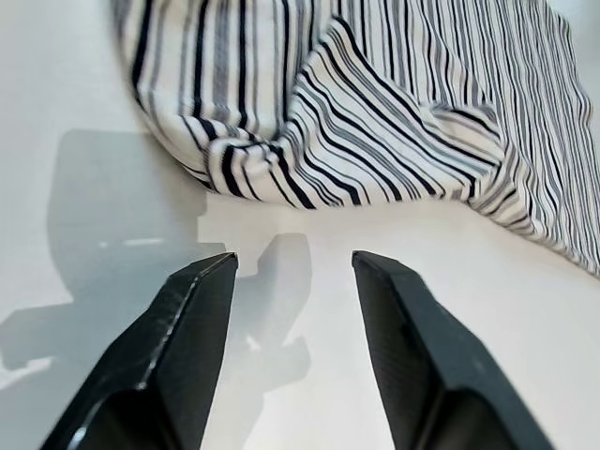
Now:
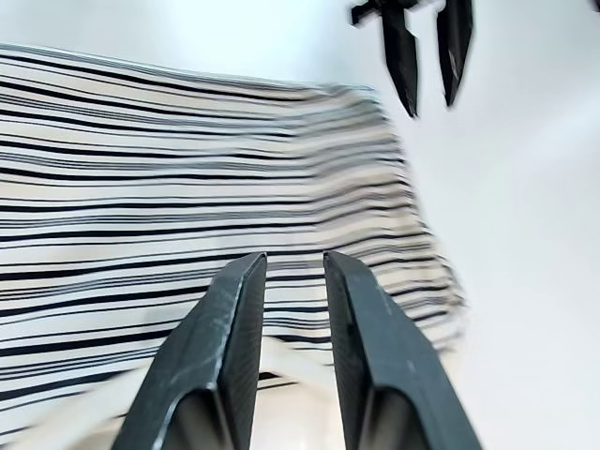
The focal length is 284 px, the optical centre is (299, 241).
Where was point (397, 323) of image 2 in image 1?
on the gripper
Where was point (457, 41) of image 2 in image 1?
out of view
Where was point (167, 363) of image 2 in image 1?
on the gripper
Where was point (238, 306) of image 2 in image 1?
on the gripper
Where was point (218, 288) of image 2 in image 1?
on the gripper
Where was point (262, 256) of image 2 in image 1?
on the gripper
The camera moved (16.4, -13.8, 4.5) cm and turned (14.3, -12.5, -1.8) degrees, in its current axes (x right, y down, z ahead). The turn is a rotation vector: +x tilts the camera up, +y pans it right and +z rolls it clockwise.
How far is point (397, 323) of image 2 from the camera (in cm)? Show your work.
In image 1: it moves with the camera, so can't triangulate
Estimated depth ≈ 6.2 cm
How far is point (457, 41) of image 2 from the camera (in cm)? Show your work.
In image 1: out of view, so can't triangulate
Estimated depth ≈ 18.0 cm
